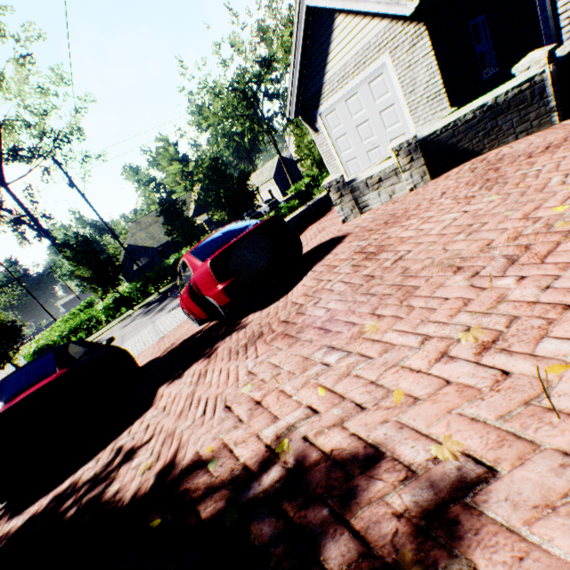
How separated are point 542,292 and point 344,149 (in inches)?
421

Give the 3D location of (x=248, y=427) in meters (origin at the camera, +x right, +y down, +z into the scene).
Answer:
(-0.29, 1.11, 2.21)

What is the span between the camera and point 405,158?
16.6 ft

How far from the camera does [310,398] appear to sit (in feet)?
7.00

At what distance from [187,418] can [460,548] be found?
2553mm

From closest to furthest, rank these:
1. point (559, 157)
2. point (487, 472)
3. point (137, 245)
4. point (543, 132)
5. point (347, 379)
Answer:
point (487, 472) < point (347, 379) < point (559, 157) < point (543, 132) < point (137, 245)

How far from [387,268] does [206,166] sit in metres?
14.6

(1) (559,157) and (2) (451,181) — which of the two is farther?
(2) (451,181)

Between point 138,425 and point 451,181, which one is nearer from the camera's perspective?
point 138,425

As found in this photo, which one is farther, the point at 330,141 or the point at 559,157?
the point at 330,141

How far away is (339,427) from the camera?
179cm

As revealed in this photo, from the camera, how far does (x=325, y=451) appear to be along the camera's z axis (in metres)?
1.69

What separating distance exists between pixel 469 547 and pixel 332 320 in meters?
1.97

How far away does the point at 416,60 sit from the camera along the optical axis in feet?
25.0

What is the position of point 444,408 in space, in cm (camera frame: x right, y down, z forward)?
(86, 67, 154)

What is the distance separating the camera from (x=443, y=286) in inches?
95.7

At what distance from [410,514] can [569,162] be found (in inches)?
155

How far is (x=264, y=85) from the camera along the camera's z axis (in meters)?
29.6

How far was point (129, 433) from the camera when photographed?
3670 millimetres

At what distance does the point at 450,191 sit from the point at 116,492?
215 inches

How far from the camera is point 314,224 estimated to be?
10539 millimetres

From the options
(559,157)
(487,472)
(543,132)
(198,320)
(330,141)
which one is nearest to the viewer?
(487,472)

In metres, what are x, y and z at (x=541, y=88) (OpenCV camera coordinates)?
(4.11, -3.14, 4.56)
